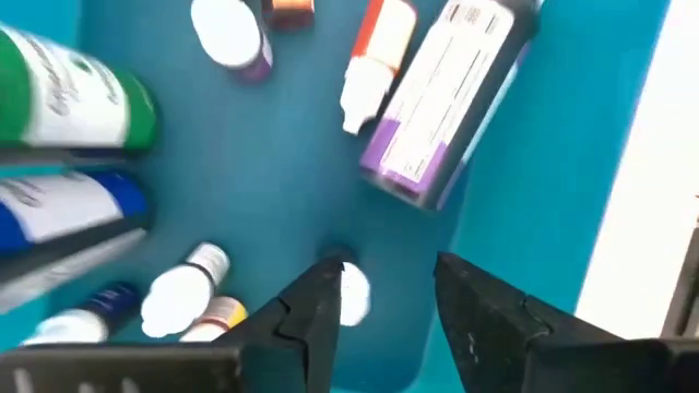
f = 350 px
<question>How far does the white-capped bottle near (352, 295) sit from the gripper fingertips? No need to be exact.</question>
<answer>2 centimeters</answer>
